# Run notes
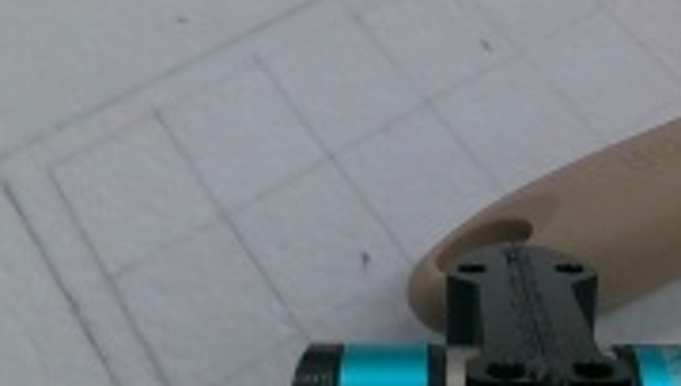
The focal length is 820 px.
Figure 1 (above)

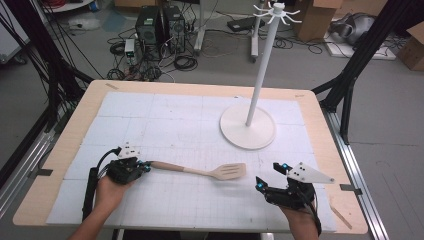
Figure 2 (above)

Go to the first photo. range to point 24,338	0.13 m
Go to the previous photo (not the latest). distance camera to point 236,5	0.16 m
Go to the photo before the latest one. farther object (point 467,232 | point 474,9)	Point 474,9
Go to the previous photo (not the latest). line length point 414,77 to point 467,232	0.05 m
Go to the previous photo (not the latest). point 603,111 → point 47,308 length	0.10 m
